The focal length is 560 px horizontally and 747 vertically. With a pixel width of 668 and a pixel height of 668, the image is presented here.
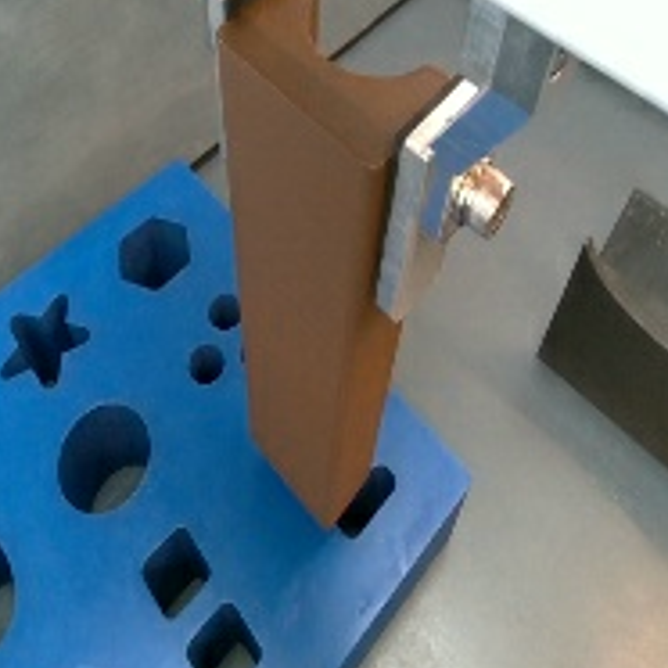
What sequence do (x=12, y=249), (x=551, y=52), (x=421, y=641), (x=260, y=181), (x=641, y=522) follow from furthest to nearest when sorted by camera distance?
(x=12, y=249)
(x=641, y=522)
(x=421, y=641)
(x=260, y=181)
(x=551, y=52)

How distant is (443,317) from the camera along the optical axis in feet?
1.19

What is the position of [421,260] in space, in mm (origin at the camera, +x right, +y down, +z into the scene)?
(20, -13, 130)

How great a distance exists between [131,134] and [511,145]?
0.29m

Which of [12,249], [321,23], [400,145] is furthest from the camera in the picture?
[321,23]

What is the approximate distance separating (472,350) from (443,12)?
11.38 inches

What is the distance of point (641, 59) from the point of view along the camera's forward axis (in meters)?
0.07

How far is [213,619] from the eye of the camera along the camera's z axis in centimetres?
22.9

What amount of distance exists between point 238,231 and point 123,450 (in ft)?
0.56

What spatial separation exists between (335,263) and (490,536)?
0.21 meters

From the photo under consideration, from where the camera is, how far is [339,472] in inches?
7.77

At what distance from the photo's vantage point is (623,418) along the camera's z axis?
12.91 inches

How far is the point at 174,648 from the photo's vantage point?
0.22m

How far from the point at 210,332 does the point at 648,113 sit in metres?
0.39

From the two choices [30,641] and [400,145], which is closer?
[400,145]

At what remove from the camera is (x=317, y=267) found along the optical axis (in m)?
0.14

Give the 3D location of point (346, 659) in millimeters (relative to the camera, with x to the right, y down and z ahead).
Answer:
(5, 96, 225)

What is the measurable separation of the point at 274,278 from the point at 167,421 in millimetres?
132

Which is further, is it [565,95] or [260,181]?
[565,95]

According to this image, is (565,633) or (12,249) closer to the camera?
(565,633)

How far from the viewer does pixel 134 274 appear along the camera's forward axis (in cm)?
33.6

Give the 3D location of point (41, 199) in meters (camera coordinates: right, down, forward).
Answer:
(-0.190, -0.066, 0.348)

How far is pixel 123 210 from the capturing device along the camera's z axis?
326mm
